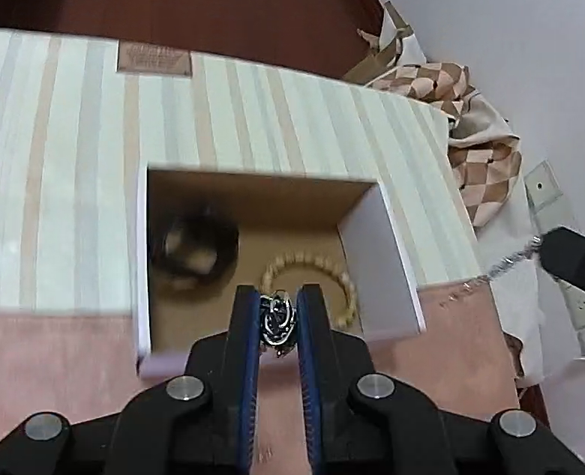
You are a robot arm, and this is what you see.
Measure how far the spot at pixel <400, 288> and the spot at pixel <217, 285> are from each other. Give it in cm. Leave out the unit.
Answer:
13.0
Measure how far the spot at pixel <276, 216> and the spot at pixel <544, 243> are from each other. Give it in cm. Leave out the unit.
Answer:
22.5
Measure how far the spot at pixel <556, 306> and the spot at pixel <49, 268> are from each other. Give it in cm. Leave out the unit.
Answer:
90.4
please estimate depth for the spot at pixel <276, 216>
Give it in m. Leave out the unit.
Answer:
0.358
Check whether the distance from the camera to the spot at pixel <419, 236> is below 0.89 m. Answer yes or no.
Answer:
Yes.
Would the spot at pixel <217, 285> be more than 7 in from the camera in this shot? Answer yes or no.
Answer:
Yes.
